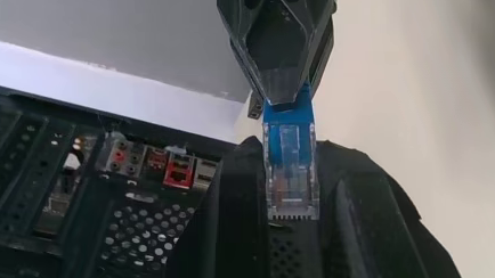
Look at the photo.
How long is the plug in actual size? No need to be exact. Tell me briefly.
Somewhere around 23 millimetres.
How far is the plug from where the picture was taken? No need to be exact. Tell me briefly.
It's about 89 millimetres away.
